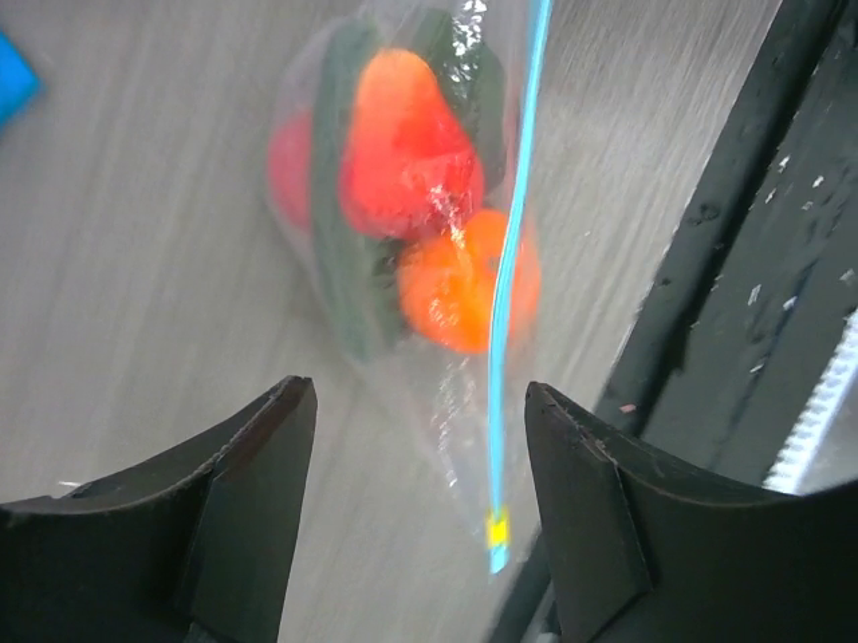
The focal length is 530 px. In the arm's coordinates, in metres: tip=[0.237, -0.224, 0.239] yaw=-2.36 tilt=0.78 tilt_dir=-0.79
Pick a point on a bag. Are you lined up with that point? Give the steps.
Bag: at (443, 402)
Going straight down, the gripper lands at: (421, 320)
Error right in the picture ≈ 0.016 m
Error up in the picture ≈ -0.059 m
Picture right, in the arm's axes = (cos(yaw), sin(yaw)) = (cos(-2.36), sin(-2.36)) = (-0.710, -0.704)
Picture up, in the arm's axes = (-sin(yaw), cos(yaw)) = (0.704, -0.710)
Move = error right × picture right + error up × picture up = 0.016 × (-0.710, -0.704) + (-0.059) × (0.704, -0.710) = (-0.053, 0.031) m
New position = tip + move = (0.237, -0.224) + (-0.053, 0.031) = (0.184, -0.193) m
Length of the move = √((-0.053)² + 0.031²) = 0.061 m
Lined up (within 0.02 m)? 0.061 ≥ 0.02, so no
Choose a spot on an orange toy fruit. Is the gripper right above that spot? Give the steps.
Orange toy fruit: at (463, 284)
Going straight down, the gripper lands at: (421, 320)
Error right in the picture ≈ 0.020 m
Error up in the picture ≈ 0.028 m
Picture right, in the arm's axes = (cos(yaw), sin(yaw)) = (cos(-2.36), sin(-2.36)) = (-0.710, -0.704)
Picture up, in the arm's axes = (-sin(yaw), cos(yaw)) = (0.704, -0.710)
Move = error right × picture right + error up × picture up = 0.020 × (-0.710, -0.704) + 0.028 × (0.704, -0.710) = (0.006, -0.034) m
New position = tip + move = (0.237, -0.224) + (0.006, -0.034) = (0.243, -0.258) m
Length of the move = √(0.006² + (-0.034)²) = 0.035 m
Lined up (within 0.02 m)? 0.035 ≥ 0.02, so no
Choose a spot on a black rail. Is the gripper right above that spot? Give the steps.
Black rail: at (751, 268)
Going straight down, the gripper lands at: (421, 320)
Error right in the picture ≈ 0.237 m
Error up in the picture ≈ 0.037 m
Picture right, in the arm's axes = (cos(yaw), sin(yaw)) = (cos(-2.36), sin(-2.36)) = (-0.710, -0.704)
Picture up, in the arm's axes = (-sin(yaw), cos(yaw)) = (0.704, -0.710)
Move = error right × picture right + error up × picture up = 0.237 × (-0.710, -0.704) + 0.037 × (0.704, -0.710) = (-0.142, -0.193) m
New position = tip + move = (0.237, -0.224) + (-0.142, -0.193) = (0.095, -0.417) m
Length of the move = √((-0.142)² + (-0.193)²) = 0.240 m
Lined up (within 0.02 m)? 0.240 ≥ 0.02, so no
